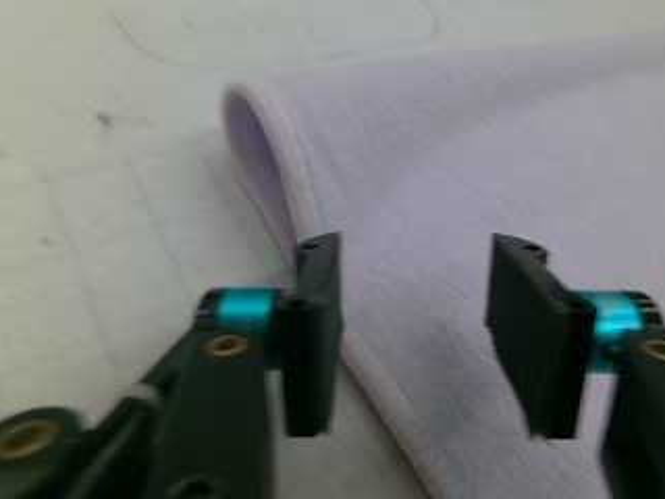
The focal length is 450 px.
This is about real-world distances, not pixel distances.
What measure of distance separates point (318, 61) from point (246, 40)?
0.028 metres

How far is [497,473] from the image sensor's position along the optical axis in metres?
0.088

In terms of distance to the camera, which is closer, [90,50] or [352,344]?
[352,344]

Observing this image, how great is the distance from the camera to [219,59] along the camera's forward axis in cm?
16.3

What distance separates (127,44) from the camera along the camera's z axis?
0.157m

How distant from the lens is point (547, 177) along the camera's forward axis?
17.1 cm

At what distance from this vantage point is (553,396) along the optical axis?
0.229ft

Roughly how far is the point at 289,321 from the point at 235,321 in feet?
0.038

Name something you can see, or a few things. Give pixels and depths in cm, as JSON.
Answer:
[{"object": "towel", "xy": [578, 156], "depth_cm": 18.3}]

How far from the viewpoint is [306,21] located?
0.190 metres

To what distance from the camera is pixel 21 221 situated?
0.112 m

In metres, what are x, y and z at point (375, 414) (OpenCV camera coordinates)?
(0.010, 0.037, 0.100)

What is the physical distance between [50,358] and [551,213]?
0.157 m

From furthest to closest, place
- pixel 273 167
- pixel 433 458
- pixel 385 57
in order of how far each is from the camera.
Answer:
pixel 385 57, pixel 273 167, pixel 433 458

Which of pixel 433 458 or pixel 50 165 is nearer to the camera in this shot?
pixel 433 458

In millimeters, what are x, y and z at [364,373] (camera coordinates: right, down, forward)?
(7, 25, 89)

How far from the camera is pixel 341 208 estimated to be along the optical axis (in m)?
0.121

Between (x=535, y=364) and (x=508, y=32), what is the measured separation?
0.215 meters
